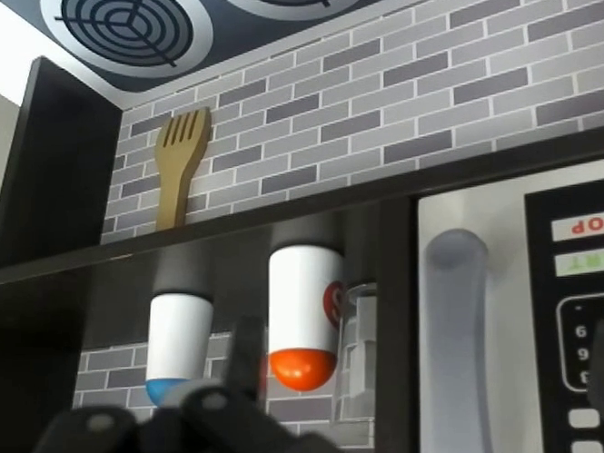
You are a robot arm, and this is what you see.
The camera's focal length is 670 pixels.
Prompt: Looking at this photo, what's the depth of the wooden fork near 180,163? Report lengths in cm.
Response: Around 49.8 cm.

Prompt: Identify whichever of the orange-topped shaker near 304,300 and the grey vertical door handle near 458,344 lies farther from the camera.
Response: I think the orange-topped shaker.

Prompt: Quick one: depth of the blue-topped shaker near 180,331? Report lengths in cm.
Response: Approximately 34.8 cm.

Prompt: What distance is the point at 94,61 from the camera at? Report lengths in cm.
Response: About 51.9 cm.

